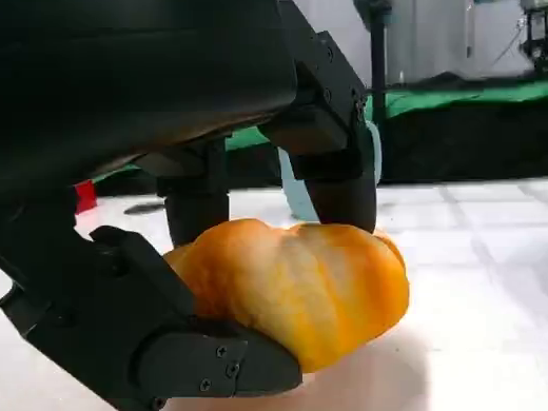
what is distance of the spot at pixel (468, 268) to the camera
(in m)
0.267m
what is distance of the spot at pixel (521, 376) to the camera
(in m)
0.159m
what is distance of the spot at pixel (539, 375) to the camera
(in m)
0.158m
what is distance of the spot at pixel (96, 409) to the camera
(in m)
0.175m
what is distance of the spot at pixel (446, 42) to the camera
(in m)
1.787m
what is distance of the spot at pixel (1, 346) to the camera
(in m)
0.239m
